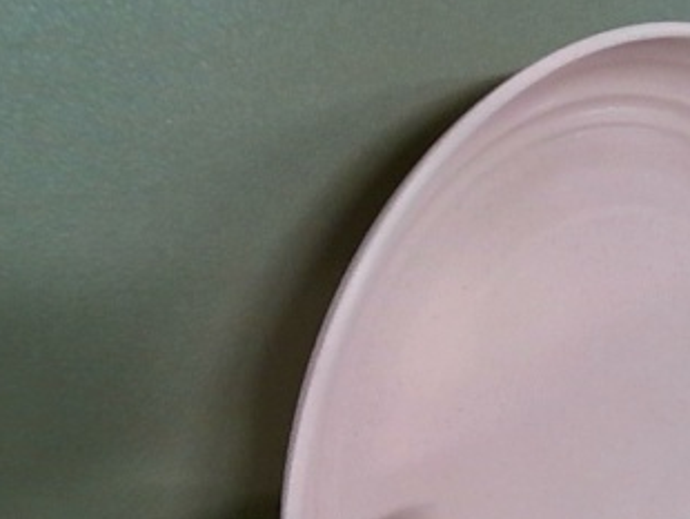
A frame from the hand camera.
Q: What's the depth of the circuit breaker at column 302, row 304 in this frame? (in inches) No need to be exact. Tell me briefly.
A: I don't see any circuit breaker in this image.
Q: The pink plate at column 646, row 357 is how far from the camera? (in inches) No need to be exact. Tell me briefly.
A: Roughly 8 inches from the viewpoint.
